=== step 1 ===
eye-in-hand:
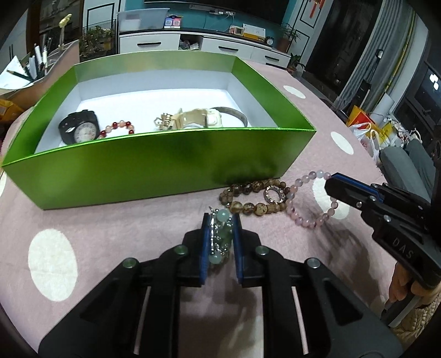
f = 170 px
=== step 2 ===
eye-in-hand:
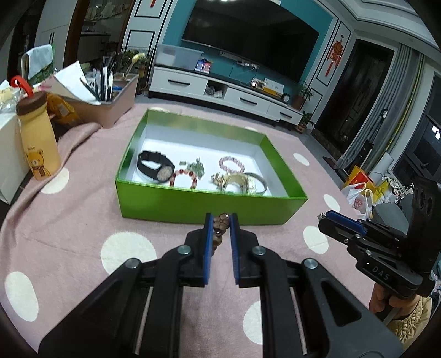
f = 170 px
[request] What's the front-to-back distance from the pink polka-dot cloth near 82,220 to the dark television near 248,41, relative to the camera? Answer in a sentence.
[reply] From the camera, the dark television near 248,41 is more distant than the pink polka-dot cloth near 82,220 by 1373 mm.
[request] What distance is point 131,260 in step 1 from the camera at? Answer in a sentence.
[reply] The distance from the camera to point 131,260 in step 1 is 66 mm.
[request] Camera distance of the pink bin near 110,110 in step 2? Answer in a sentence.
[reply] The camera's distance to the pink bin near 110,110 in step 2 comes out to 304 mm.
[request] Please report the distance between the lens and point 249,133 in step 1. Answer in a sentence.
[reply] The distance from the camera to point 249,133 in step 1 is 108 mm.
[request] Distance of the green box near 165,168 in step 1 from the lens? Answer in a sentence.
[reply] The camera's distance to the green box near 165,168 in step 1 comes out to 112 mm.
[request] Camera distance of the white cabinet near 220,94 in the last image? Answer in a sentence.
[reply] The depth of the white cabinet near 220,94 in the last image is 1813 mm.
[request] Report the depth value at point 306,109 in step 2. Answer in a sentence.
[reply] The z-distance from the camera to point 306,109 in step 2 is 2363 mm.
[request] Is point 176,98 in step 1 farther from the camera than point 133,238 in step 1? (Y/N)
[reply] Y.
